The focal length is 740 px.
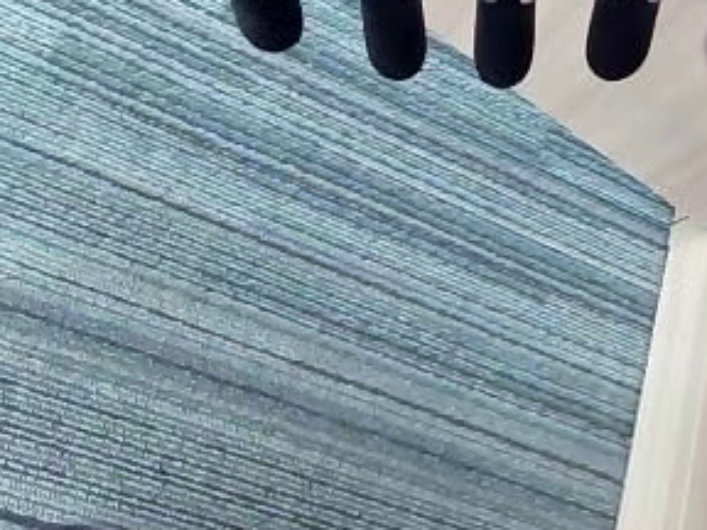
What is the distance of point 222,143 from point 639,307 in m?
0.32

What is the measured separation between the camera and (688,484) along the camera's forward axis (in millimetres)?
436

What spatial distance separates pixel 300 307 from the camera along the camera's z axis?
482 mm

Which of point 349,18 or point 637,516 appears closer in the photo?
point 637,516

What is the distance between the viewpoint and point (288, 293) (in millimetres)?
483

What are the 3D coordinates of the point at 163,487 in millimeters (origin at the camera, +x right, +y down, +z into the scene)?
(-102, 121, 447)

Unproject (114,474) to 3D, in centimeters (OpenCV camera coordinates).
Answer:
(-12.6, 11.2, 44.4)

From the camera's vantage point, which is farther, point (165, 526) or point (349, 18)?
point (349, 18)

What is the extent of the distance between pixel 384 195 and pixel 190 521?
0.745 ft

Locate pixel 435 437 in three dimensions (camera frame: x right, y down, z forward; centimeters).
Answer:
(5.4, 10.9, 48.2)

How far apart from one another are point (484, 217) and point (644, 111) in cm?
13.7

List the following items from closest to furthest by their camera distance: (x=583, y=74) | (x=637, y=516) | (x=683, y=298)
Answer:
(x=583, y=74), (x=637, y=516), (x=683, y=298)

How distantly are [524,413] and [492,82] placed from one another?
14.02 inches

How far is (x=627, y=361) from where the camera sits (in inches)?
20.46

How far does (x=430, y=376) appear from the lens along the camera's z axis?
1.608ft

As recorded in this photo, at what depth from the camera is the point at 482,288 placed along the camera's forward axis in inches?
20.09

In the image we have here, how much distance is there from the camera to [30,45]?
0.48 m

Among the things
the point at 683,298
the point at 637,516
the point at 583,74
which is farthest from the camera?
the point at 683,298

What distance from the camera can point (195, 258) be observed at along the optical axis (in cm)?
47.7

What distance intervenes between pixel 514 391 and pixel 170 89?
29.9 cm

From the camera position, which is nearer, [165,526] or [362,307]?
[165,526]

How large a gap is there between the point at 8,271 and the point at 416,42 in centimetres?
34.8

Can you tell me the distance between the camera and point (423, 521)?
18.48 inches
